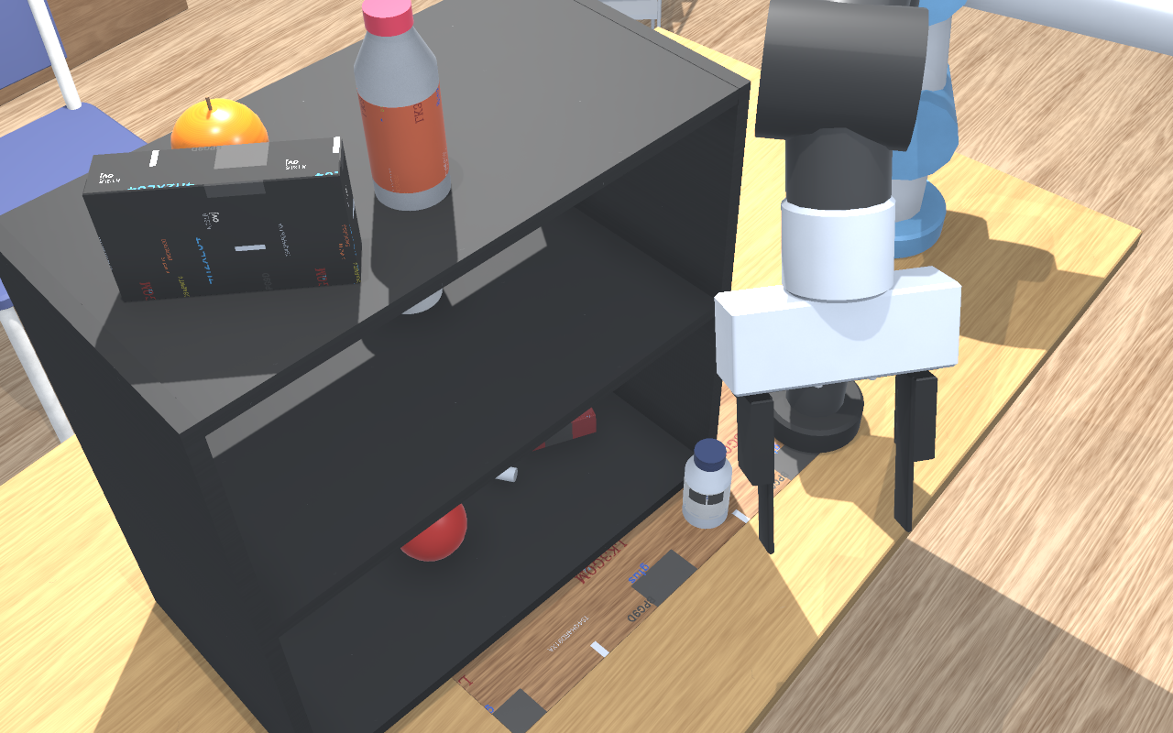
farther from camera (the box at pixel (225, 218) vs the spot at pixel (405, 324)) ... spot at pixel (405, 324)
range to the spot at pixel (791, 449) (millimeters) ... 1285
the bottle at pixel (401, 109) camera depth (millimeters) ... 785
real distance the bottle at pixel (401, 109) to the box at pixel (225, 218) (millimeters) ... 129
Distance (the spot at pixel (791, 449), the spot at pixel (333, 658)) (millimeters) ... 500
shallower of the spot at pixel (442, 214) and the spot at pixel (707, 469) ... spot at pixel (442, 214)
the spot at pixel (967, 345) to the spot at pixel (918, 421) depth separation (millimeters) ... 618
